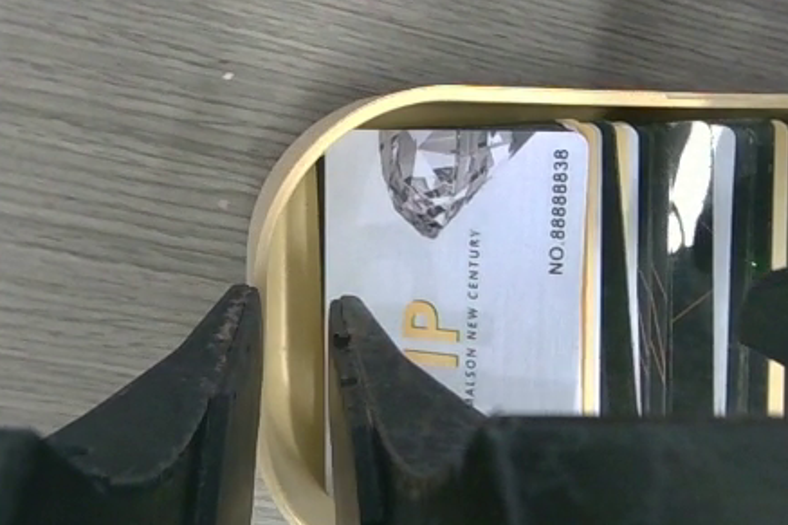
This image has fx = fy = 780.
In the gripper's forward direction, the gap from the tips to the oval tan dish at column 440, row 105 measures 0.044 meters.
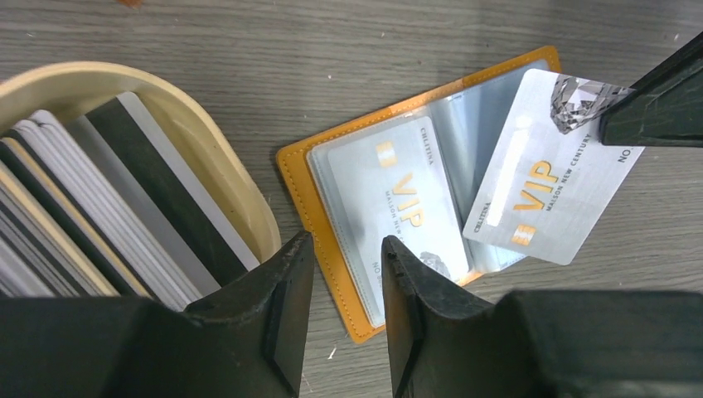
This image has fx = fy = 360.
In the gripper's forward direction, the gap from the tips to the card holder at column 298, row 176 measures 0.028 meters.
